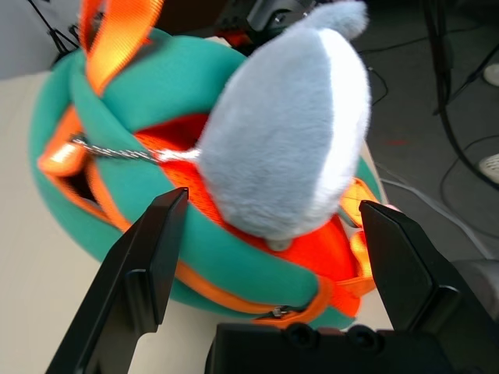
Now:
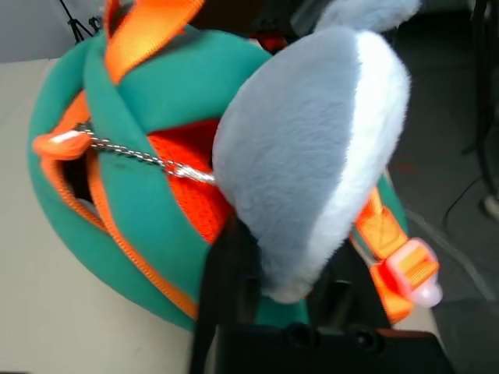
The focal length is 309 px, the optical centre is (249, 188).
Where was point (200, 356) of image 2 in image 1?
on the gripper
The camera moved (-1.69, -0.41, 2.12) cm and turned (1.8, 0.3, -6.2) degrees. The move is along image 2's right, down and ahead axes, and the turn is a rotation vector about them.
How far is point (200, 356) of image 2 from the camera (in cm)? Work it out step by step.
Same point in image 1: it moves with the camera, so can't triangulate
Depth by eye ≈ 6.7 cm
